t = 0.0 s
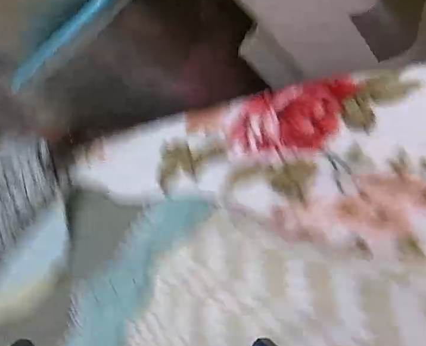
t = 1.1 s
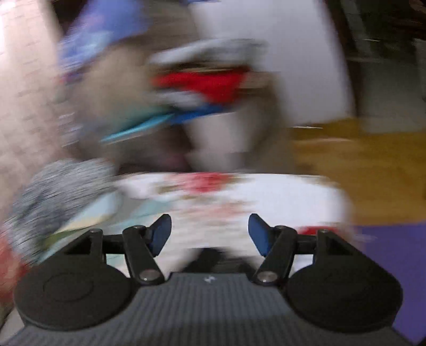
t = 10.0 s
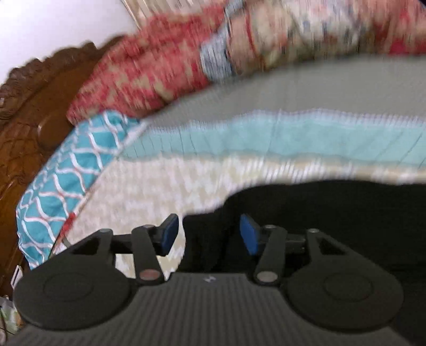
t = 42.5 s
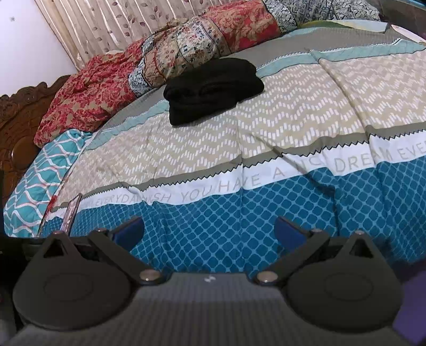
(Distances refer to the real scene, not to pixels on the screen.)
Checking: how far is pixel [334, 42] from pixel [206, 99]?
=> 44.9 centimeters
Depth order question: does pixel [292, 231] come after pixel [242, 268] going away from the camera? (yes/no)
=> no
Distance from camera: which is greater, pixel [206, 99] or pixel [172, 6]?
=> pixel [172, 6]
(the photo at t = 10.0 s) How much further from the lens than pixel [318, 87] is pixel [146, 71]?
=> 35.4 centimeters
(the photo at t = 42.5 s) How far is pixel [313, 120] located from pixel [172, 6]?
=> 132.6 centimeters
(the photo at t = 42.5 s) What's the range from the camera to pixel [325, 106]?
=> 26.5 centimeters
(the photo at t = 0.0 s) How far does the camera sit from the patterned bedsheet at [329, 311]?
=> 19.3 centimeters
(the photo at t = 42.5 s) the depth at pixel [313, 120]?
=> 26.1 centimeters
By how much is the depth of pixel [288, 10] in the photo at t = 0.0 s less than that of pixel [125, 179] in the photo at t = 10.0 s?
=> 10.0 centimeters
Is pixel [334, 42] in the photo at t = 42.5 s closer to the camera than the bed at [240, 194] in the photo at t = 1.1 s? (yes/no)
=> no
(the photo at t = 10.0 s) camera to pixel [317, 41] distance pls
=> 34.8 centimeters
